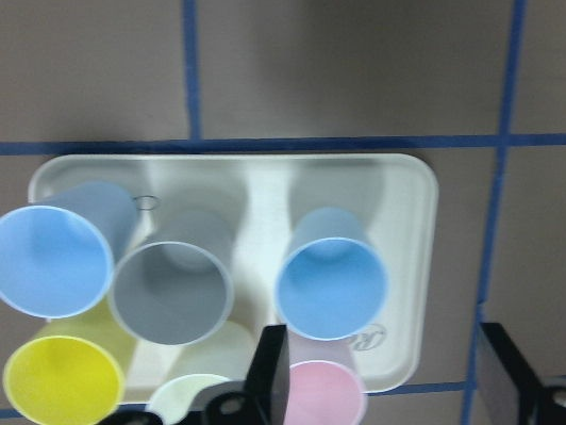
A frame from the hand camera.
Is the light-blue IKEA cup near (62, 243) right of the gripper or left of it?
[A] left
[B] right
[A] left
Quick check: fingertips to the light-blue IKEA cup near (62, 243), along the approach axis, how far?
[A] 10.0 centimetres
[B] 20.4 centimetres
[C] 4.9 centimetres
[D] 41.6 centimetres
[B] 20.4 centimetres
